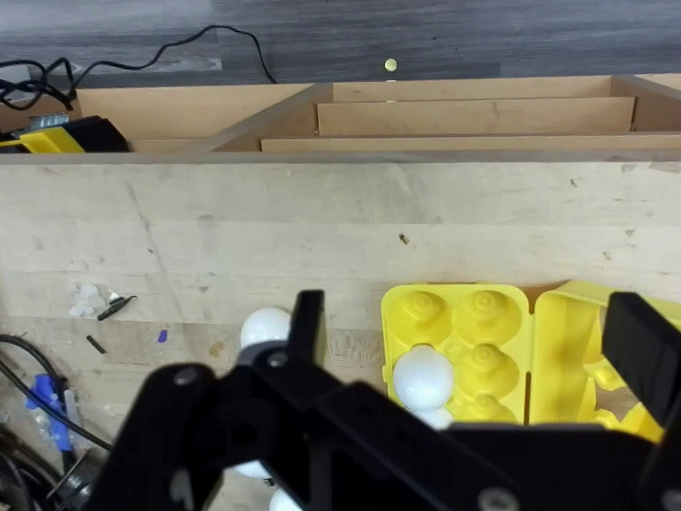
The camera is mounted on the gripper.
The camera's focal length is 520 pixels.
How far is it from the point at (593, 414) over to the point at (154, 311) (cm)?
Roughly 35.8 cm in a straight line.

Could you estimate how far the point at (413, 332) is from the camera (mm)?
Estimated at 392 mm.

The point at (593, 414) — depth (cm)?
I'd estimate 37.6 cm.

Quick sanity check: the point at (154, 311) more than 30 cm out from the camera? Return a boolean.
true

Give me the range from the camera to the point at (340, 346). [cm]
42.8 cm, roughly.

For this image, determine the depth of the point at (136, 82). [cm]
I'd say 137.1 cm.

